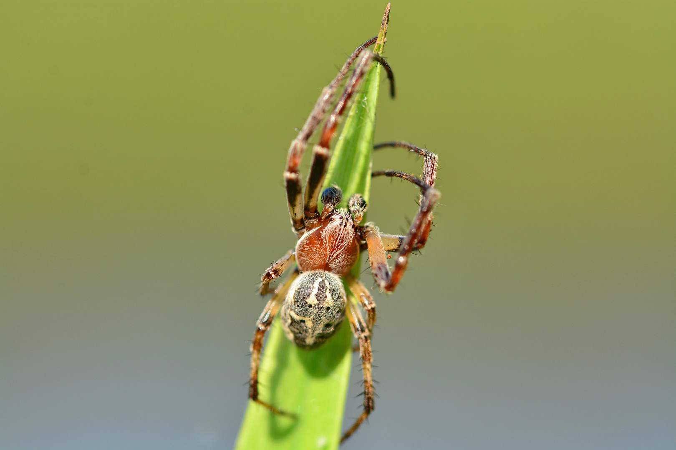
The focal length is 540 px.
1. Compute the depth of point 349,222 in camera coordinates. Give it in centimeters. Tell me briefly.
Roughly 2.7 centimetres from the viewpoint.
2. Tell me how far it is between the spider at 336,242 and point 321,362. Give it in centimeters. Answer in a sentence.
The distance is about 0.6 centimetres.
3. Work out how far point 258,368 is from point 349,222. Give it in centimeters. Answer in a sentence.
They're about 0.9 centimetres apart.
